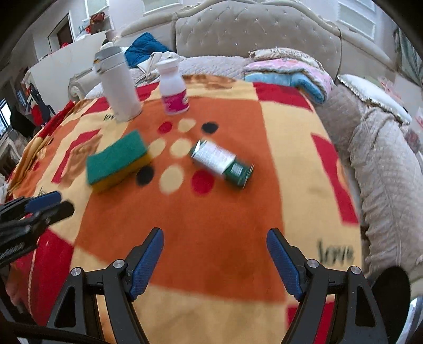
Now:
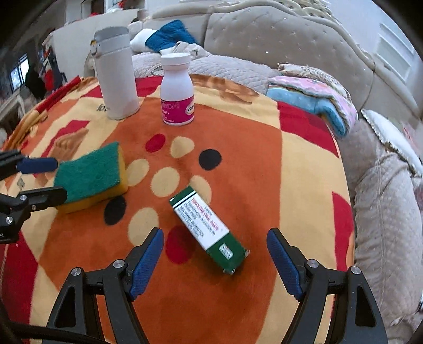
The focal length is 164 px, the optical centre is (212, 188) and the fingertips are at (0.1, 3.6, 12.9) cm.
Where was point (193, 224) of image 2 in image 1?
[208, 161]
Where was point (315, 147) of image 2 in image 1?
[290, 107]
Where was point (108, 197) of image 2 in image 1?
[138, 167]
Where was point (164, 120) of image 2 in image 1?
[166, 112]
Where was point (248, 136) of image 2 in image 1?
[235, 109]
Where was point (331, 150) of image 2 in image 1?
[305, 107]
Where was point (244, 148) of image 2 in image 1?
[233, 116]
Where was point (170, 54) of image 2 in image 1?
[161, 62]
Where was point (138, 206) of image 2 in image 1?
[164, 167]
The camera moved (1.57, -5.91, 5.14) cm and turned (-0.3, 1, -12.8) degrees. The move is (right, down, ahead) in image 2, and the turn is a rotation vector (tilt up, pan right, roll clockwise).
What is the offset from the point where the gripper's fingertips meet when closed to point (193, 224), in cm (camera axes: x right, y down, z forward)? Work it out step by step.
Match in image 1: (208, 161)
Lens distortion: small
Corrected for the turn = (208, 161) rotated by (0.3, -1, 12.8) degrees = (211, 160)
Parallax in y = 160 - 224 = -64 px
Pixels from centre = 160 - 188 = -28 px
Depth = (focal length × move down - pixels from centre × move ahead) / parallax = (164 × (-5.91) - (-28) × 5.14) / (-64) = (-969.24 - (-143.92)) / (-64) = -825.32 / (-64) = 12.9 cm
Right of the camera = (x - centre x) × depth / focal length = (193 - 212) × 12.9 / 164 = -1.5 cm
Down from the camera = (y - centre y) × depth / focal length = (224 - 188) × 12.9 / 164 = 2.8 cm
From the fingertips = (right, down, depth) - fingertips = (-1.5, 2.8, 12.9) - (0.1, 3.6, 12.9) = (-1.6, -0.8, 0.0) cm
Between the fingers? yes
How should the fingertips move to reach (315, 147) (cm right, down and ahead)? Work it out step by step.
Match in image 1: (290, 107)
Lens distortion: too large to triangulate
Estimated depth ≈ 22.6 cm
Right of the camera ≈ 16.9 cm
Down from the camera ≈ -6.7 cm
From the fingertips = (right, down, depth) - fingertips = (16.9, -6.7, 22.6) - (0.1, 3.6, 12.9) = (16.8, -10.3, 9.7) cm
Between the fingers? no
